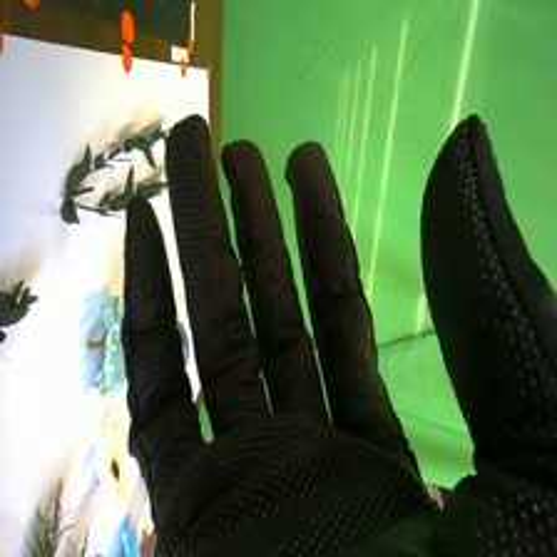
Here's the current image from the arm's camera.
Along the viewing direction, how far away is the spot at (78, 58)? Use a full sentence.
The camera is separated from the spot at (78, 58) by 20.1 cm.

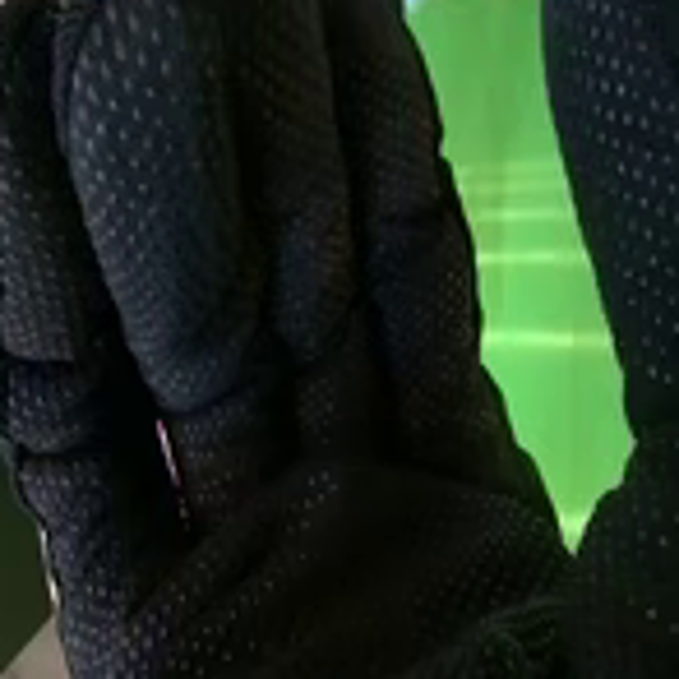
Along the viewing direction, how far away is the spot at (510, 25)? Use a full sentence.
The camera is separated from the spot at (510, 25) by 80.4 cm.

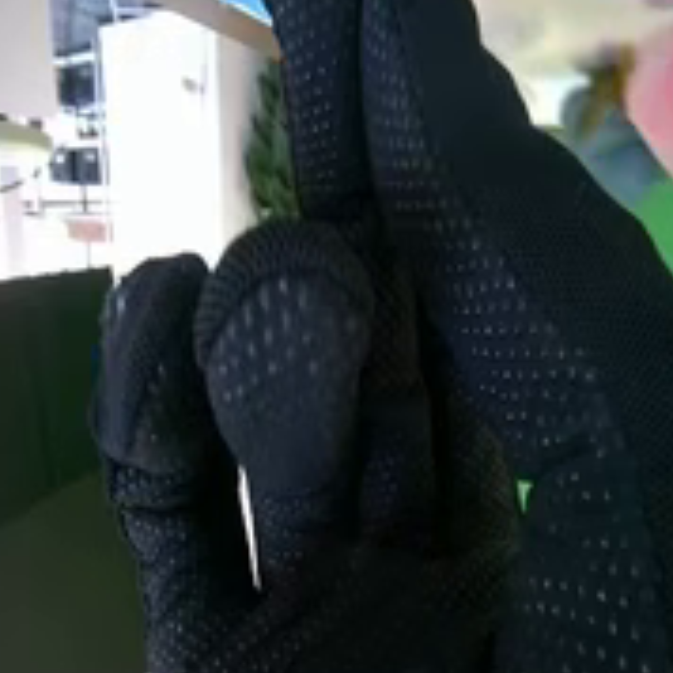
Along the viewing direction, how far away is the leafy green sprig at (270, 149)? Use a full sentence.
The camera is separated from the leafy green sprig at (270, 149) by 277.9 cm.

